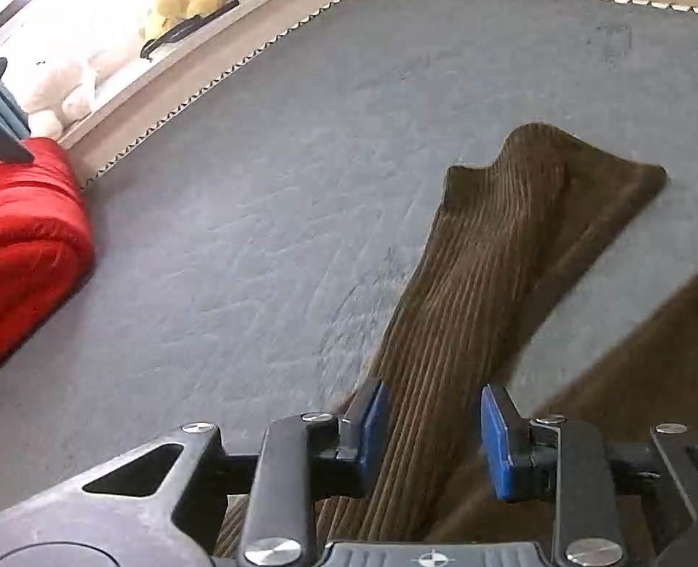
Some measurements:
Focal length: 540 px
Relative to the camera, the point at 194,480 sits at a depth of 7.9 cm.
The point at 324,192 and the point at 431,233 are 20.7 cm apart.
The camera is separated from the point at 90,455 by 49.2 cm.
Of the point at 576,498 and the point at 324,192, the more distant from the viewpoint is the point at 324,192.
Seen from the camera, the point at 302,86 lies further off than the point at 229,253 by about 34.0 cm.
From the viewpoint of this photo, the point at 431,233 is 42.8 cm away.
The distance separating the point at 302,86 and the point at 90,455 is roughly 72.9 cm.
